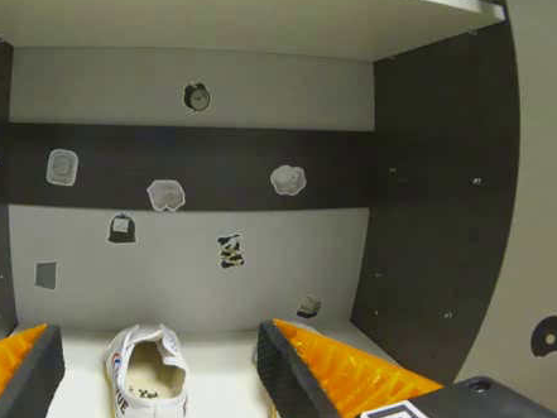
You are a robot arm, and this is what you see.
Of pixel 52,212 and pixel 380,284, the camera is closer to pixel 52,212.
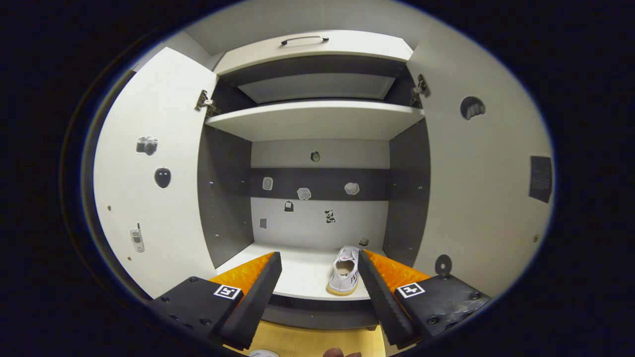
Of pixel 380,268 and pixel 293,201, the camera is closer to pixel 380,268.
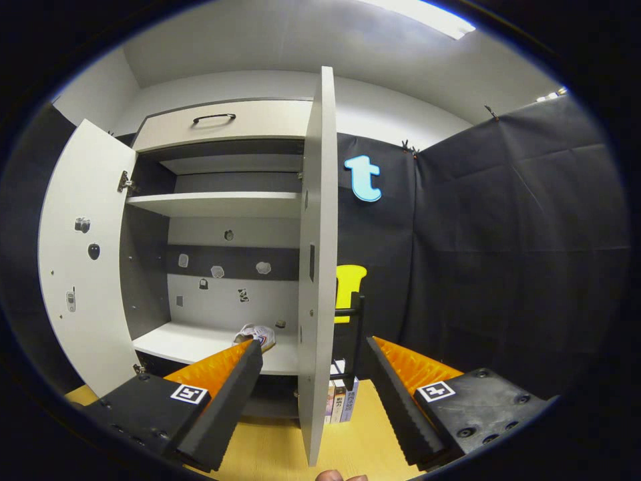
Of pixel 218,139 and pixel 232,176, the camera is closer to pixel 218,139.
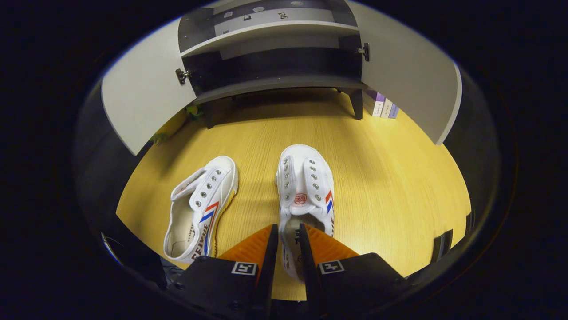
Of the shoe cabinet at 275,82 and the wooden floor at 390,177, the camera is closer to the wooden floor.
